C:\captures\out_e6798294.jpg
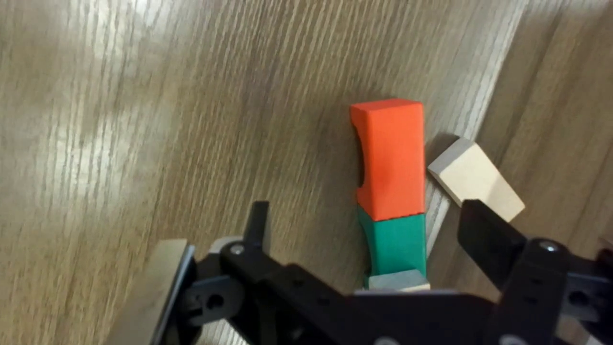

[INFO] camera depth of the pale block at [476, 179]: 0.210 meters
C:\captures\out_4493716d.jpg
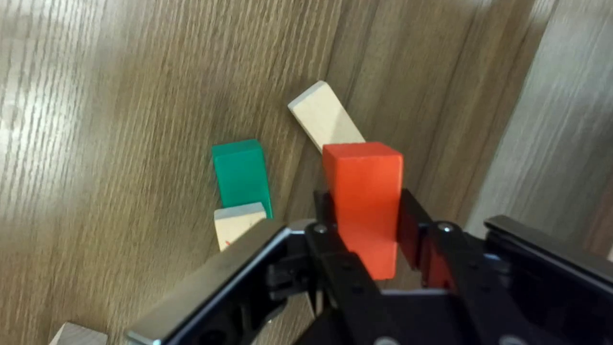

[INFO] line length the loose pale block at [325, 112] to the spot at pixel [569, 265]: 0.154 meters
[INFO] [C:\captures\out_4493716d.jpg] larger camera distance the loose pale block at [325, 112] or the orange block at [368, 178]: the loose pale block
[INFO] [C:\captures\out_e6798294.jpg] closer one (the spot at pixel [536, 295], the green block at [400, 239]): the spot at pixel [536, 295]
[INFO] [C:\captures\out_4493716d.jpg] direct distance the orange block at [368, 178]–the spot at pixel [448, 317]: 0.076 meters
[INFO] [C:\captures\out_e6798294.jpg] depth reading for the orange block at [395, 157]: 0.181 meters
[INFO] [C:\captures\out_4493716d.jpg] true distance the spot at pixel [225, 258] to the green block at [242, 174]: 0.101 meters
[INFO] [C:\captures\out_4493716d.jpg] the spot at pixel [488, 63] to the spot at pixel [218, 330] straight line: 0.267 meters
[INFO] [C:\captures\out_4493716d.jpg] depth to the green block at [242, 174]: 0.207 meters
